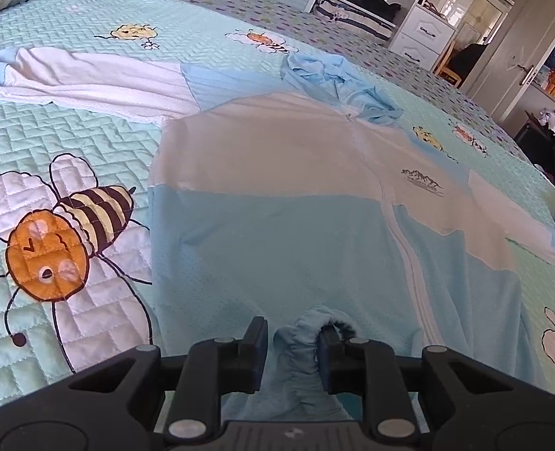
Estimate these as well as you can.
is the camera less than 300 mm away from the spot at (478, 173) no
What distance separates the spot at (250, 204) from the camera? 28.9 cm
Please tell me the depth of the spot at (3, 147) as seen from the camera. 23.2 cm
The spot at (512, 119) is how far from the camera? 234.8 cm
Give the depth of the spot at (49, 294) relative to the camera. 17.1 cm
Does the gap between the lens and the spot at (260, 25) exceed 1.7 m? no
